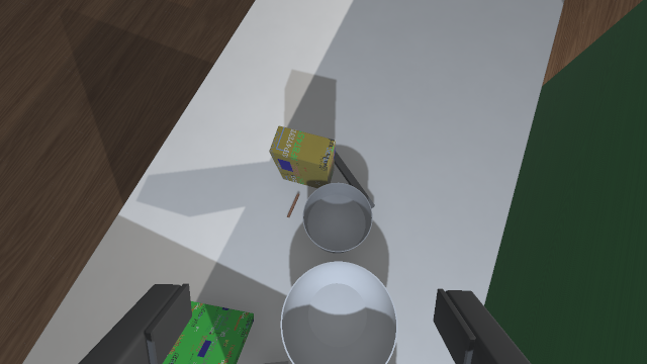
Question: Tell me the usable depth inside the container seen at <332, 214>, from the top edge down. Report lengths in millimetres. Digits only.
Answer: 65

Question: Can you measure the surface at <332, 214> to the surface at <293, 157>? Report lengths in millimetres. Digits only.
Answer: 145

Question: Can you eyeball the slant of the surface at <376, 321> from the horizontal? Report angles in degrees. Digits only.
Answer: 49

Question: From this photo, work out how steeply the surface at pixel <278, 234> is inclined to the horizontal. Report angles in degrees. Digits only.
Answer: 0

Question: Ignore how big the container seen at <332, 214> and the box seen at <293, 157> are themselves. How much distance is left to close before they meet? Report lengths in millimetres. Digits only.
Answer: 6

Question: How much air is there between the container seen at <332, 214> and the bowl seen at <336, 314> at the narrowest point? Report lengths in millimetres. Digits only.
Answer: 13

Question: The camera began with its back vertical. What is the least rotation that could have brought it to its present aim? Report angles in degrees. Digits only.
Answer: 73

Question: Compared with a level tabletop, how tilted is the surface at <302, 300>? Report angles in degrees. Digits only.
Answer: 48

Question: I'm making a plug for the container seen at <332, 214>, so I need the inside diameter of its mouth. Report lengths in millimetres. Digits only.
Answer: 100

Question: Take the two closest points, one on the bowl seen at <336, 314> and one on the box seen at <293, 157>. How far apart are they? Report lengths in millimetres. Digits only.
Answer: 120

